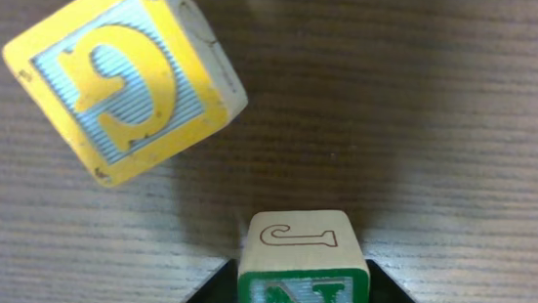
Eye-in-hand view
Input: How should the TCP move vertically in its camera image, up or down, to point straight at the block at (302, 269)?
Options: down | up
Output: up
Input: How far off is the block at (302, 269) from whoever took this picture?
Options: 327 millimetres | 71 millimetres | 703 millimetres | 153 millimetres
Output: 71 millimetres
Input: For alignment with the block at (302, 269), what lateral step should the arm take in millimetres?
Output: 2 millimetres to the right
